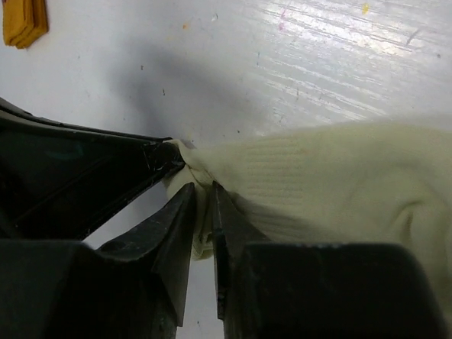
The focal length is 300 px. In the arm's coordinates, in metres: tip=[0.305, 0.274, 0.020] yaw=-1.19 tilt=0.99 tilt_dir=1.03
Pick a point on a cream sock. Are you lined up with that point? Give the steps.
Cream sock: pixel (346, 182)
Going straight down, the gripper lands at: (205, 190)
Offset right in the image: about 0.065 m
Offset up in the image: about 0.014 m
Image right, in the arm's axes = (cos(yaw), sin(yaw)) = (cos(-1.19), sin(-1.19)) = (0.372, -0.928)
Image up, in the arm's axes = (-sin(yaw), cos(yaw)) = (0.928, 0.372)
Move = offset right * image right + offset up * image up = 0.065 * (0.372, -0.928) + 0.014 * (0.928, 0.372) = (0.037, -0.055) m
Target = tip + move = (0.305, 0.274) + (0.037, -0.055) = (0.342, 0.219) m
Length of the move = sqrt(0.037^2 + (-0.055)^2) = 0.066 m
Lined up (within 0.02 m)? 0.066 >= 0.02, so no
